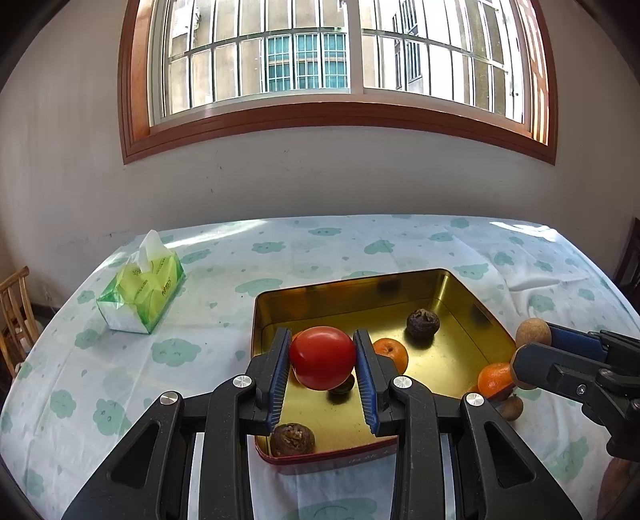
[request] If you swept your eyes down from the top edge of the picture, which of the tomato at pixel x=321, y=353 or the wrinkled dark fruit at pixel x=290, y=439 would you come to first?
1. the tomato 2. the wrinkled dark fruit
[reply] 1
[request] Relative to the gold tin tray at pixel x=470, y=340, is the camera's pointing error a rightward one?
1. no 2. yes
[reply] 1
